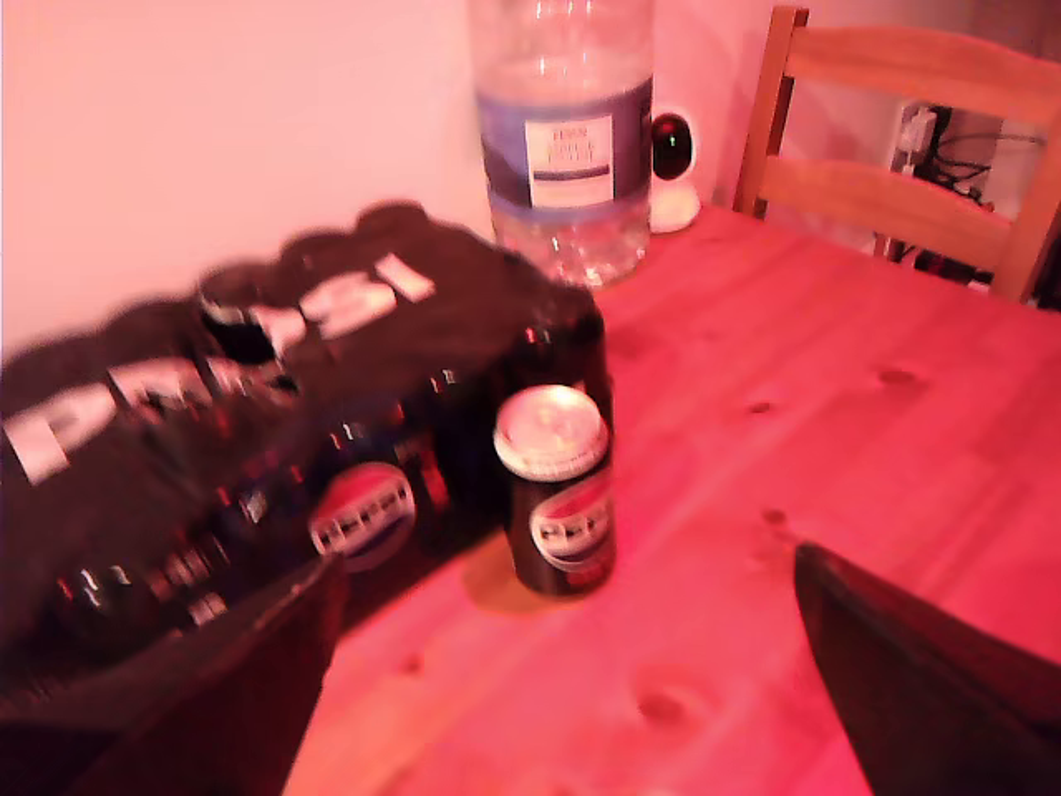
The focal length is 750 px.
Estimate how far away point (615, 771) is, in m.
0.364
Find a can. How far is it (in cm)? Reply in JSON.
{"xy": [551, 435], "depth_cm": 38.5}
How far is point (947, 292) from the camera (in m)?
0.661
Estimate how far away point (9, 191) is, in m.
0.474
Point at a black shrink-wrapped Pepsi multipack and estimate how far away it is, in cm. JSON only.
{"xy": [277, 422], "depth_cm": 40.2}
